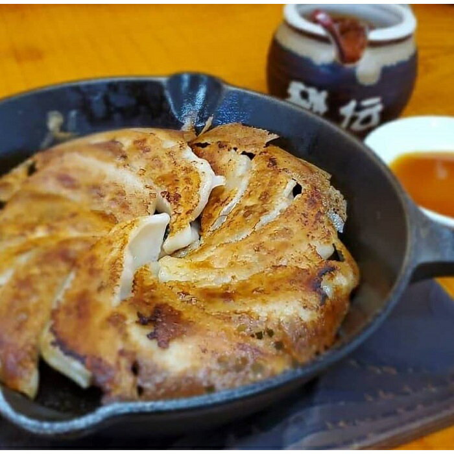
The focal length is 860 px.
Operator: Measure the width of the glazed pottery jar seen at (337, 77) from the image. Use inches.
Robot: ~3.3 in
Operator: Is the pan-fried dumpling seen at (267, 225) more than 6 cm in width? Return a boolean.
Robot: false
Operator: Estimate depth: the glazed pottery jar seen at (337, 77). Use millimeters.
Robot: ~485 mm
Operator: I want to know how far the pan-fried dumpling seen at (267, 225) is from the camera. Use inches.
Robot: ~14.1 in
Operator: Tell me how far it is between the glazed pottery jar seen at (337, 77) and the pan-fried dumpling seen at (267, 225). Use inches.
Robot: ~6.2 in
